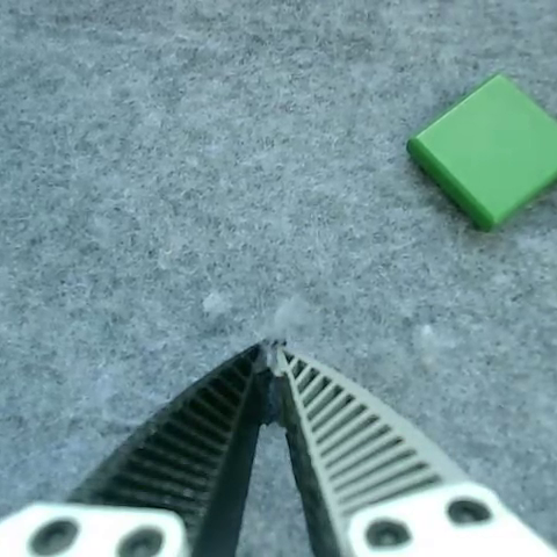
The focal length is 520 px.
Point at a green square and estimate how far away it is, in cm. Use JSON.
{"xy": [498, 149], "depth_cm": 14.7}
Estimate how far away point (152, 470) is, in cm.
8.9
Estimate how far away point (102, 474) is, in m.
0.087
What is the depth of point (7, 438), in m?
0.151
